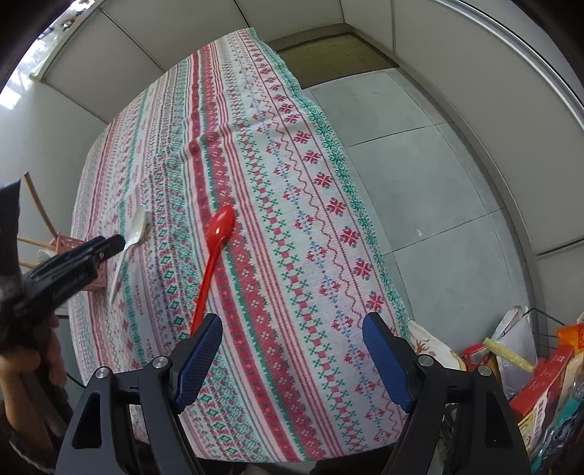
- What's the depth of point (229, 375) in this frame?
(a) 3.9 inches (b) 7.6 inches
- (b) 7.6 inches
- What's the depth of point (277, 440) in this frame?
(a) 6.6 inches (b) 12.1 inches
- (a) 6.6 inches
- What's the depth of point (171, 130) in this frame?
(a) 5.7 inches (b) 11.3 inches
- (b) 11.3 inches
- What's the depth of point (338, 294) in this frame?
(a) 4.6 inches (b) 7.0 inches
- (b) 7.0 inches
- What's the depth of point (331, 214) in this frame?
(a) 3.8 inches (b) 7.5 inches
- (b) 7.5 inches
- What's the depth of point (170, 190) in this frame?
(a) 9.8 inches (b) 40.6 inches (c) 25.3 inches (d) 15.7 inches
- (a) 9.8 inches
